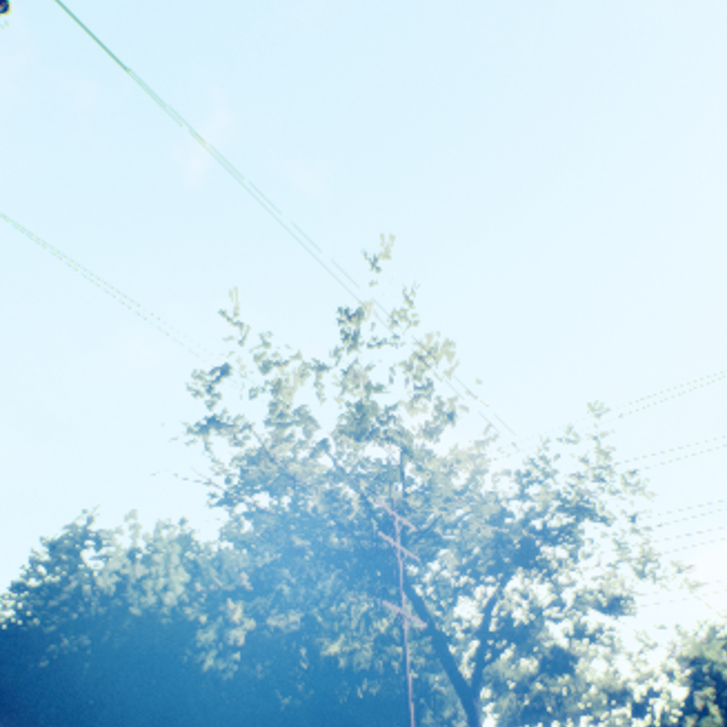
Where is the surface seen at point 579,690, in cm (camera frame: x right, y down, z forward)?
(1524, 2330, 4600)

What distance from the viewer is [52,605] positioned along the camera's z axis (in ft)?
185

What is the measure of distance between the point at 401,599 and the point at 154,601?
4719cm

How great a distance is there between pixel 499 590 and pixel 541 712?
17980 millimetres

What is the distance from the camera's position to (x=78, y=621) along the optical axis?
52.2 metres

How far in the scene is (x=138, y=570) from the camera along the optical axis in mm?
60271

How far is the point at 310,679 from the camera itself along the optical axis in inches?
1988

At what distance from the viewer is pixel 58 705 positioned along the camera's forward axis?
5149 centimetres

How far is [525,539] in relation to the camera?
33.4 m

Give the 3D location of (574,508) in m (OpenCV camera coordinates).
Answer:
(11.07, 7.87, 35.78)

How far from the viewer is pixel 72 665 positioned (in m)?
51.6

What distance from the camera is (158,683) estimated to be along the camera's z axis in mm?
56779

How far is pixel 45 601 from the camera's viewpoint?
58.6 meters

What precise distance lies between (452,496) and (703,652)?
42358 millimetres

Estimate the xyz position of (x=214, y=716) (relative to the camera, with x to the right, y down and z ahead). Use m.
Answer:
(-10.66, 25.68, 47.70)
